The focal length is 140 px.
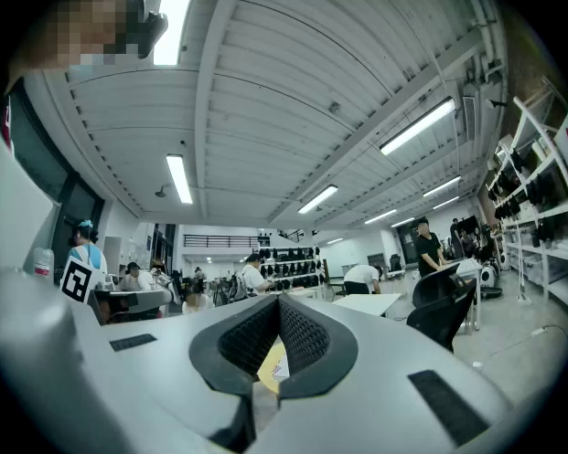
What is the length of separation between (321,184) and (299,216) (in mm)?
1726

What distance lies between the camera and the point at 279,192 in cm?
303.0

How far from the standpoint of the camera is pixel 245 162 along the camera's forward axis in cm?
204.8

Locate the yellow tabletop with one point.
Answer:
[269, 363]

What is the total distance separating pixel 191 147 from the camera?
1575 millimetres

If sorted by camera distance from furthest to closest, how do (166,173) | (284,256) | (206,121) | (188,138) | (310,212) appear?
(310,212) > (284,256) > (166,173) > (188,138) > (206,121)

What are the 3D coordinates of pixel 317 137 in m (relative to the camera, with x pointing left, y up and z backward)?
(-0.479, 1.260, -1.722)

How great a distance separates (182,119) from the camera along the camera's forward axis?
1150 mm

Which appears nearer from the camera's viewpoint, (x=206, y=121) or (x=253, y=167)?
(x=206, y=121)

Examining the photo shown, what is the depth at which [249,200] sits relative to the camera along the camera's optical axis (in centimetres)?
321.8

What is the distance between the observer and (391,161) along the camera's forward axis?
2.176m

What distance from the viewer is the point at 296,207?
3.864m

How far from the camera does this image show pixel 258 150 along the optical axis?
6.098ft

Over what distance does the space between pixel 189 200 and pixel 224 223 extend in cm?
167.4

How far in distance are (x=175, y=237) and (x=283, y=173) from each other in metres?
6.902

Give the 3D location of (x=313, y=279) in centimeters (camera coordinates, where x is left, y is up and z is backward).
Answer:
(-85.7, -155.3, -386.5)

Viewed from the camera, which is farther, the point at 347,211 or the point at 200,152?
the point at 347,211

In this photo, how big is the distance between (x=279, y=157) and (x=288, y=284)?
3.026 m
